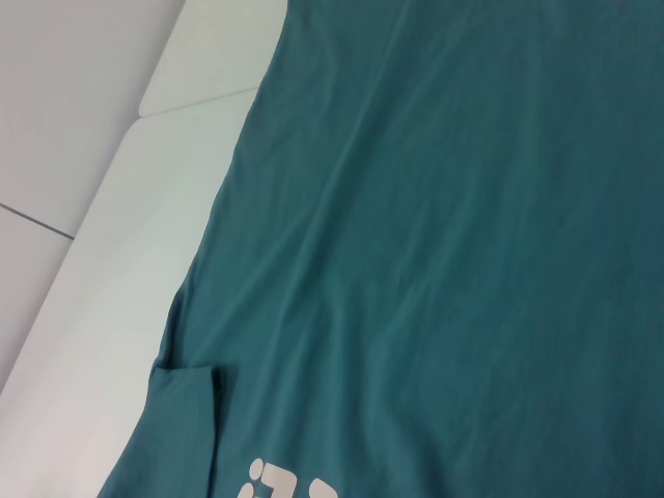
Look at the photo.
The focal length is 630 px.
[INFO] camera depth of the spot at (32, 44): 80 centimeters
[INFO] camera depth of the spot at (394, 288): 39 centimeters
[INFO] camera depth of the spot at (457, 20): 46 centimeters
[INFO] camera depth of the spot at (82, 102): 84 centimeters
[INFO] camera depth of the spot at (521, 359): 31 centimeters
